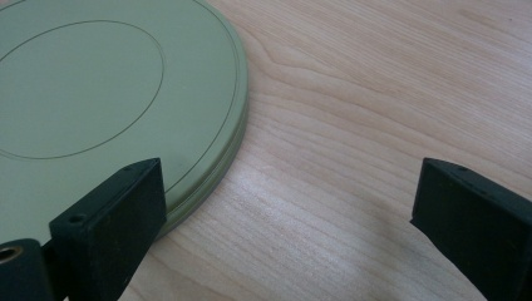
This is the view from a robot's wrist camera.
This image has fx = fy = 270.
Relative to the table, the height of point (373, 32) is 0.0 cm.
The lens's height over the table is 11.5 cm.
